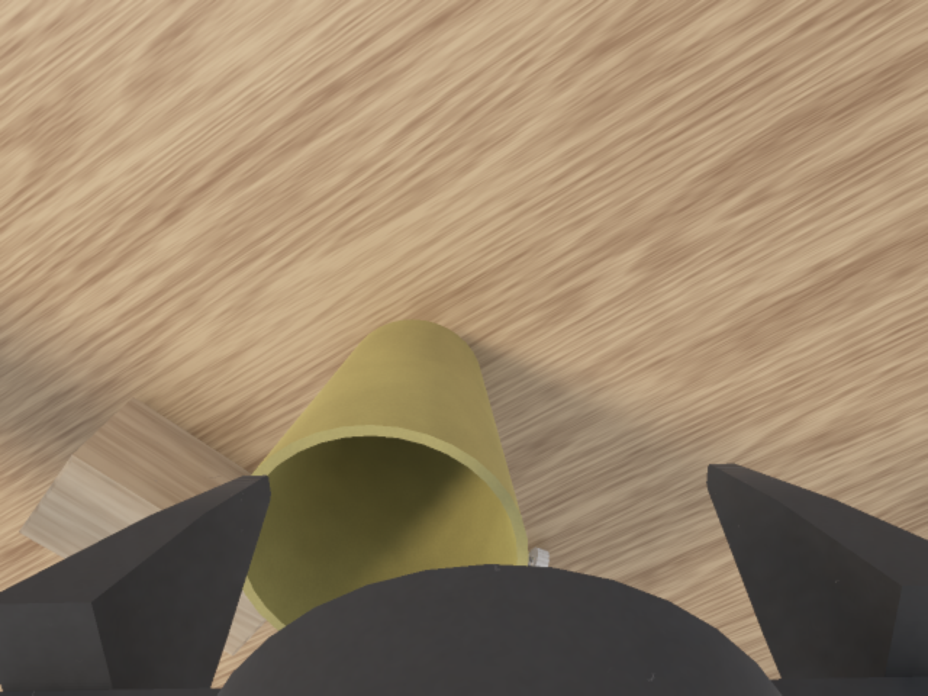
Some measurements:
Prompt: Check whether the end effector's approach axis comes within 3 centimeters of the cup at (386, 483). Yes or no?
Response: no

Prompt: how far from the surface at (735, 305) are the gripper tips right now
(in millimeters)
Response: Around 176 millimeters, I'd say.

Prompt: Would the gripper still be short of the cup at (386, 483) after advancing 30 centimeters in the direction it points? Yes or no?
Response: no

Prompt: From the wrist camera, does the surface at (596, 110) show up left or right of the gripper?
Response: Right, no doubt.

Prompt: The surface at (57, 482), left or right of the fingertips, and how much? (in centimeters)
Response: 15.4 centimeters to the left or so.

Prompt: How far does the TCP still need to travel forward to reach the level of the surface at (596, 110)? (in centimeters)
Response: 13.9 centimeters or so.

